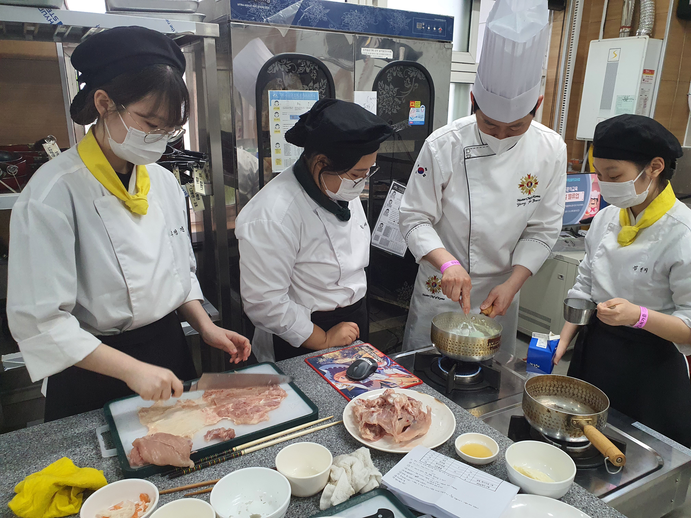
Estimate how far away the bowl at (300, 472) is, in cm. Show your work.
Endpoints: (275, 460), (332, 460)
Real size ≈ 10.8 cm
Size in the image = 332 - 275 = 57 px
Focal length ≈ 520 px
Distance = focal length × real size / size in the image = 520 × 10.8 / 57 = 98.5 cm
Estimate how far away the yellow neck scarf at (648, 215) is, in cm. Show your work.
Endpoints: (617, 240), (673, 191)
Real size ≈ 21.1 cm
Size in the image = √((673 - 617)² + (240 - 191)²) = 74 px
Distance = focal length × real size / size in the image = 520 × 21.1 / 74 = 148.3 cm
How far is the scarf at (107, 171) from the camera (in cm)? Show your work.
Endpoints: (79, 143), (148, 205)
Real size ≈ 20.2 cm
Size in the image = √((148 - 79)² + (205 - 143)²) = 93 px
Distance = focal length × real size / size in the image = 520 × 20.2 / 93 = 112.9 cm
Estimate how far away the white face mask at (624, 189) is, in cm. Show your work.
Endpoints: (601, 195), (650, 183)
Real size ≈ 14.0 cm
Size in the image = √((650 - 601)² + (195 - 183)²) = 50 px
Distance = focal length × real size / size in the image = 520 × 14.0 / 50 = 145.6 cm
